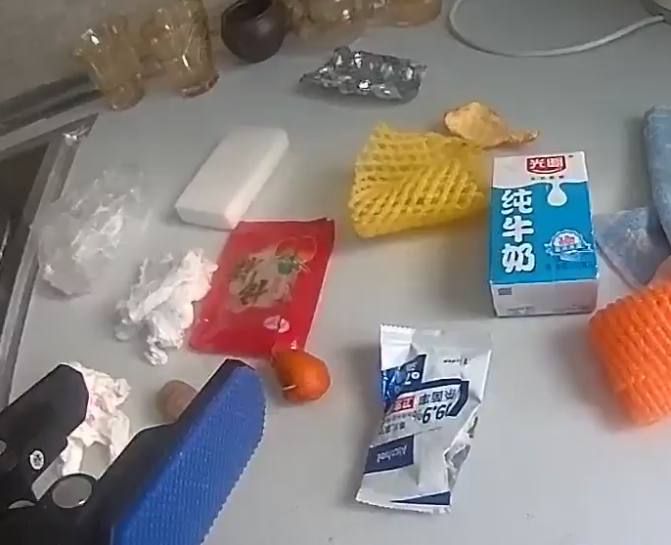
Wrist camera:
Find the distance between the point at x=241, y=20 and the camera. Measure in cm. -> About 59.7 cm.
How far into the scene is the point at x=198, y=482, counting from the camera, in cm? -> About 9.6 cm.
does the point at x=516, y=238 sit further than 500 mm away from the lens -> No.
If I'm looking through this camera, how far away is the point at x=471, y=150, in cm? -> About 41.6 cm.
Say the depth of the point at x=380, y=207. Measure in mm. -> About 404 mm.
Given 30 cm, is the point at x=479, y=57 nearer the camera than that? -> No.
